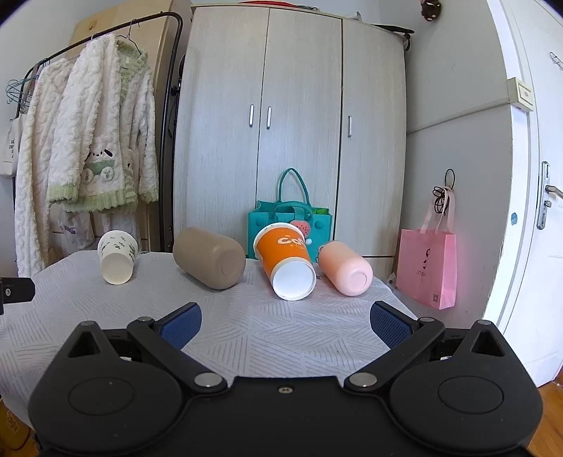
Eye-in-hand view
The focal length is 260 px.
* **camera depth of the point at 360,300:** 35.6 cm
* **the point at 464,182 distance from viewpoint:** 73.5 cm
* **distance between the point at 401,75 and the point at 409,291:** 102.9 cm
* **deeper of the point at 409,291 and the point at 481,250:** the point at 409,291
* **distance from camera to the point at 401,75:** 99.6 cm
